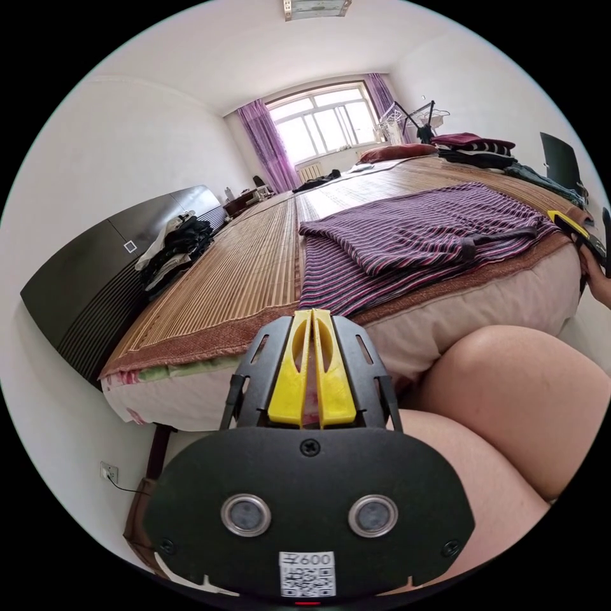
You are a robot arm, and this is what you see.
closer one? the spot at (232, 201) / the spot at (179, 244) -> the spot at (179, 244)
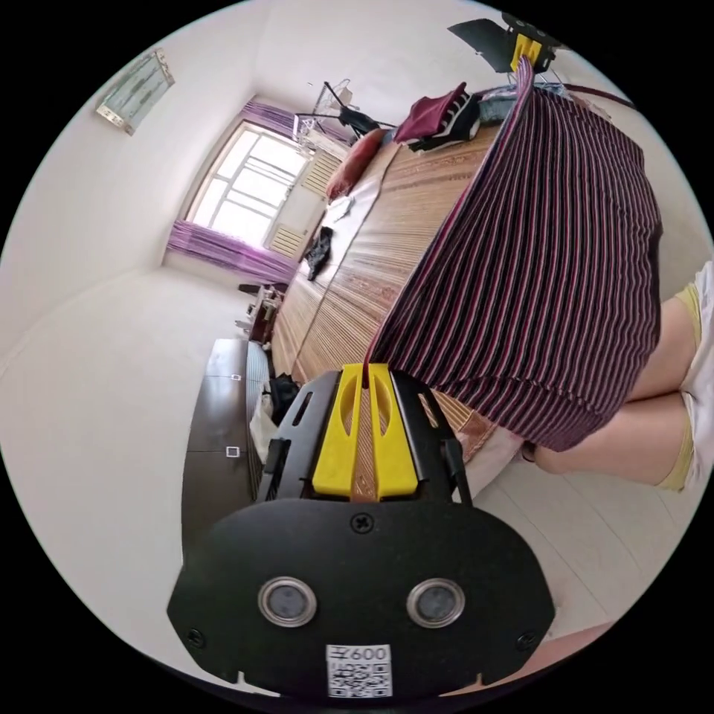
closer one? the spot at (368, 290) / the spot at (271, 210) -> the spot at (368, 290)
